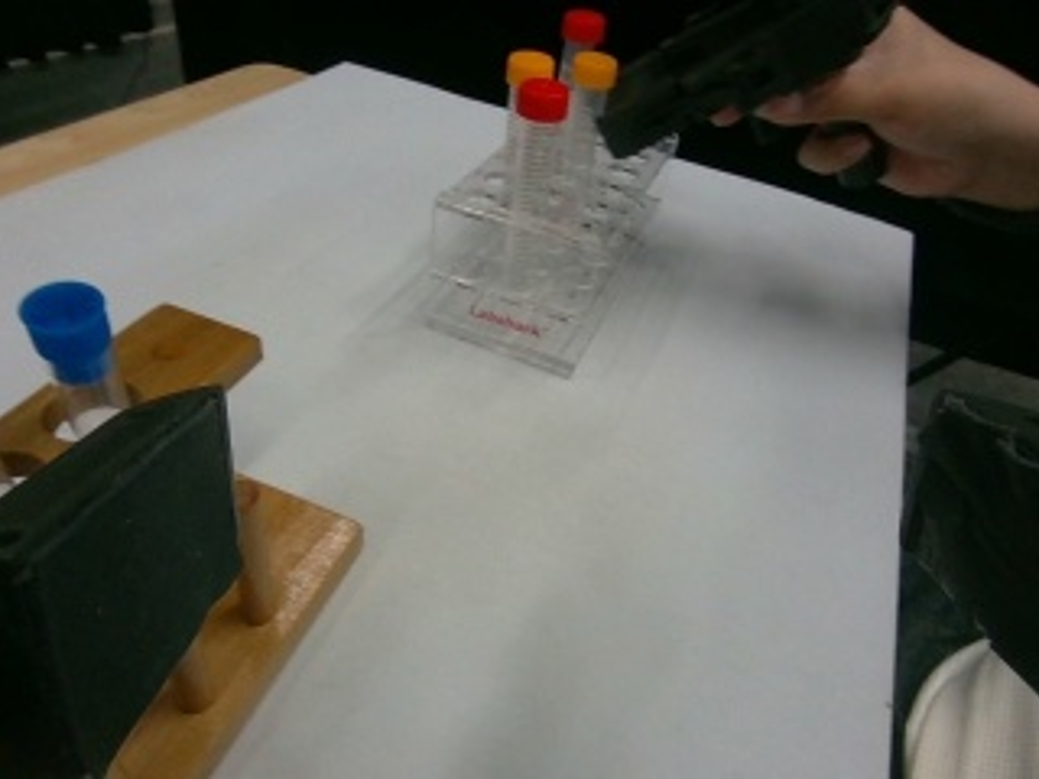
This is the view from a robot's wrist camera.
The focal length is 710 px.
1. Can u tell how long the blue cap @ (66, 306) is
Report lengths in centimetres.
around 2.1 centimetres
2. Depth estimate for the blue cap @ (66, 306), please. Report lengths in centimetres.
around 15.2 centimetres
